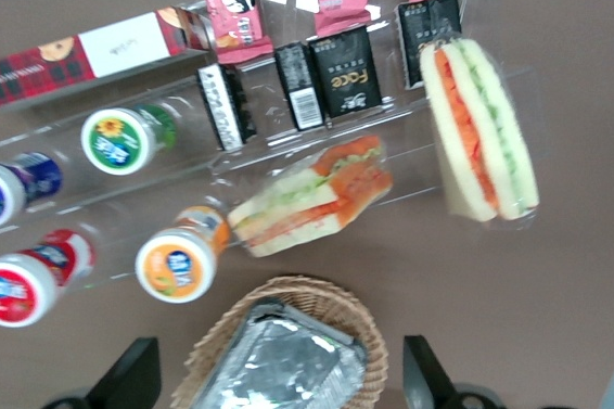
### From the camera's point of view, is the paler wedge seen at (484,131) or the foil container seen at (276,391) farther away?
the foil container

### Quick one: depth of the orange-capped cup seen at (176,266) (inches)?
12.0 inches

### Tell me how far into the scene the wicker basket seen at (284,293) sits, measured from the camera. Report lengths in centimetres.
50.8 centimetres

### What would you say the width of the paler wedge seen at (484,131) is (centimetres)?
5.3 centimetres

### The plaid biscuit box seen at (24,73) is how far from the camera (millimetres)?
383 millimetres

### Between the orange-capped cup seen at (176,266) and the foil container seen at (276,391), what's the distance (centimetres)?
28.9 centimetres

